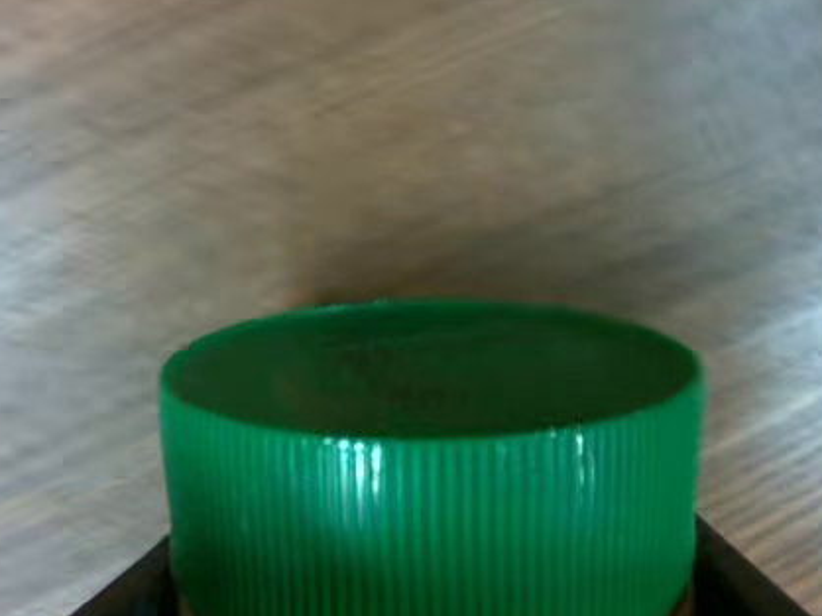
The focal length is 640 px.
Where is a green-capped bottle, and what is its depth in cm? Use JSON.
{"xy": [431, 489], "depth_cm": 5.9}
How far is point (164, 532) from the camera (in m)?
0.118
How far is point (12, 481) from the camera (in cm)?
10.9
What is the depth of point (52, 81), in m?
0.092
